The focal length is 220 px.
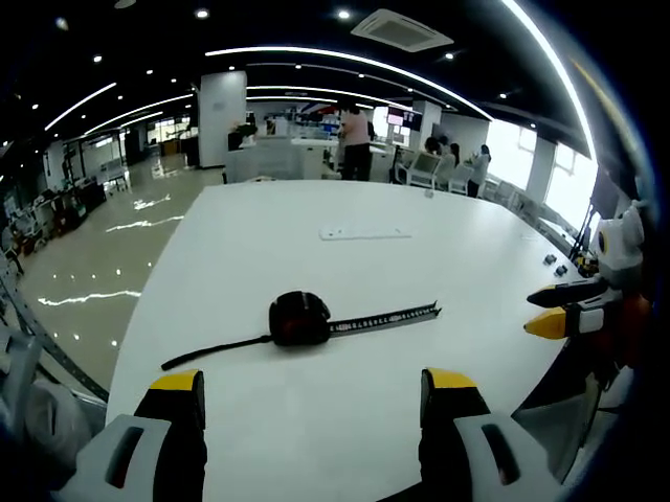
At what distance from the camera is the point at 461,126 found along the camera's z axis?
4.856 metres

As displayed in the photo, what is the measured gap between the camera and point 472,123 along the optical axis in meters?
4.469

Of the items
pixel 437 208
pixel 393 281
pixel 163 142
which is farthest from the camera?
pixel 163 142

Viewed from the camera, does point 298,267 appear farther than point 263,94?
No

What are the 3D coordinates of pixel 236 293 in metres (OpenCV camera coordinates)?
(-0.166, 0.055, 0.405)

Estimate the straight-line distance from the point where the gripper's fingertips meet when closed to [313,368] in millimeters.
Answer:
206

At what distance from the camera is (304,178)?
3.871 feet

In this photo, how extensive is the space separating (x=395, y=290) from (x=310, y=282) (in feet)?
0.593

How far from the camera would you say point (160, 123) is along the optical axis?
395.4cm

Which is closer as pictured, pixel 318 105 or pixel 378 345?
pixel 378 345

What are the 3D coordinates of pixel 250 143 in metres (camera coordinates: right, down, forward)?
(-1.129, -1.925, 3.014)

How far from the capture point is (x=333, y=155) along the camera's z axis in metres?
3.327

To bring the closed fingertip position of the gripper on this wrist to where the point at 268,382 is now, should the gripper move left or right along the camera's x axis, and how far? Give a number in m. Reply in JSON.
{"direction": "left", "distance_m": 0.078}

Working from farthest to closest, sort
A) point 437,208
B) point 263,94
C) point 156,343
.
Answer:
point 263,94 > point 437,208 > point 156,343

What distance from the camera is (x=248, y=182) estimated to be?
0.995 m

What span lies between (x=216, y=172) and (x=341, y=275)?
16.605ft

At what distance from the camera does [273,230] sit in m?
0.615

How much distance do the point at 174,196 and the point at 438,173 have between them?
4.479 metres

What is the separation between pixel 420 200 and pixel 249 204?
2.706ft

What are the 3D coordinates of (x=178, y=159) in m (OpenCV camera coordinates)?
(-3.928, -2.897, 4.644)

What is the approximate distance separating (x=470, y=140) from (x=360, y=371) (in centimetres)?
720.1

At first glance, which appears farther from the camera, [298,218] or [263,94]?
[263,94]

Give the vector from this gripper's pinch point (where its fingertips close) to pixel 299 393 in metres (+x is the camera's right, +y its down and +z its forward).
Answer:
(-0.033, 0.116, 0.149)

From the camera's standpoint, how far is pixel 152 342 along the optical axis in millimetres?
282

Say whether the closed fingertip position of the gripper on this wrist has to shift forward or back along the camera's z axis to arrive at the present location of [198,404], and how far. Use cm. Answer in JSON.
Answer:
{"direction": "back", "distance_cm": 4.5}

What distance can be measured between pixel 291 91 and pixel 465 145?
5.353 metres

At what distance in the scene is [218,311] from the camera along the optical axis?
364 millimetres
